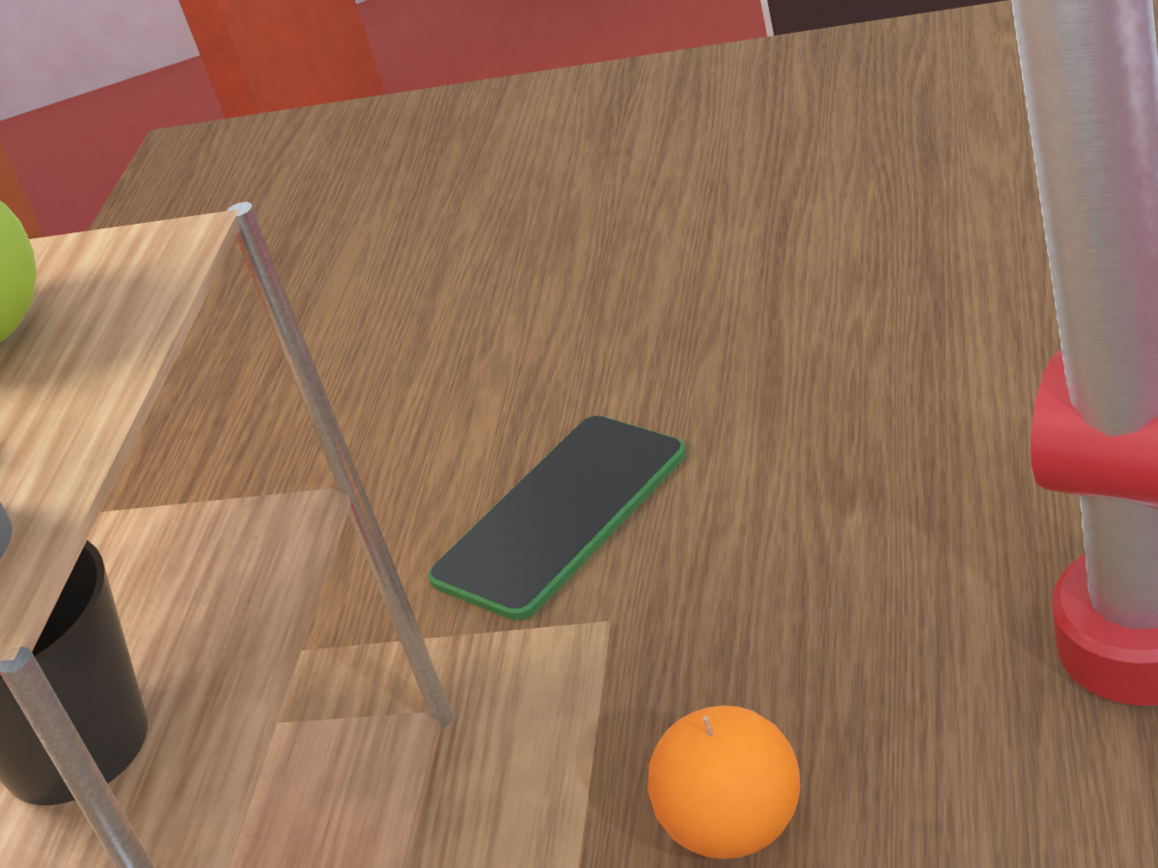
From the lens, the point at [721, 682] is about 90.9 centimeters away.
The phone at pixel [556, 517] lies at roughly 102.5 centimeters from the camera.
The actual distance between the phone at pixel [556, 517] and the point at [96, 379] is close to 39.2 centimeters.
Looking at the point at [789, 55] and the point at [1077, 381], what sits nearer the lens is the point at [1077, 381].
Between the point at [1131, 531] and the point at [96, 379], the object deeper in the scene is the point at [1131, 531].
